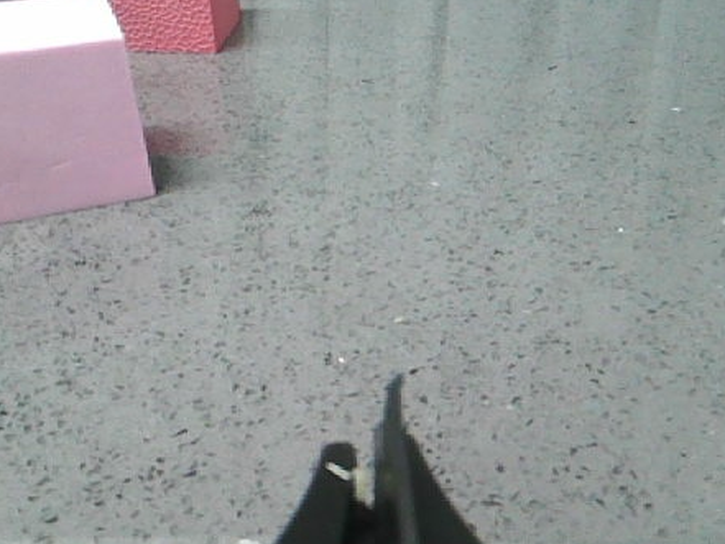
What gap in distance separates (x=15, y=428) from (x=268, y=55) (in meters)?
0.28

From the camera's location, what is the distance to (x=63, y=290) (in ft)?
0.83

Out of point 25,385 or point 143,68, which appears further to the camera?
point 143,68

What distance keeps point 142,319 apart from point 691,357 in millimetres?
155

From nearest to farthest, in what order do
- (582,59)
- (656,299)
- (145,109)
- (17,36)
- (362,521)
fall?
(362,521)
(656,299)
(17,36)
(145,109)
(582,59)

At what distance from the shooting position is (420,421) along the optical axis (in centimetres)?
20.2

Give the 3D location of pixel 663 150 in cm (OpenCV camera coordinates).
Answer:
(12.1, -4.9, 32.9)

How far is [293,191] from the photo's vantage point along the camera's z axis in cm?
30.6

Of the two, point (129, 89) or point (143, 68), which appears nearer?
point (129, 89)

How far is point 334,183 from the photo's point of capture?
0.31 meters

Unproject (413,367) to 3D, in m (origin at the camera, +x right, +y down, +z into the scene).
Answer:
(0.014, 0.026, 0.219)

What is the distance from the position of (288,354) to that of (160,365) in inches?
1.38

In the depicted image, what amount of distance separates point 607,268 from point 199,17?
0.880 feet

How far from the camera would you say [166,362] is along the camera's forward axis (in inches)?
8.78

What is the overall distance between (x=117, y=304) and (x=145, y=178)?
6.9 cm

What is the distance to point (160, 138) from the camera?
348 mm

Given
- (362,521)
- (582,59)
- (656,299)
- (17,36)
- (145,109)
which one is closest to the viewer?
(362,521)

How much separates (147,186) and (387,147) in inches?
3.90

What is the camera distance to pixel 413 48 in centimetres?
44.2

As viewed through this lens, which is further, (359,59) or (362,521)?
(359,59)

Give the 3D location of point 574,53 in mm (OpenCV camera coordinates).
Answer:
(112, -115, 430)

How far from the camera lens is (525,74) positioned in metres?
0.40

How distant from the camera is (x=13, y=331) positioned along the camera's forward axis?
0.773ft
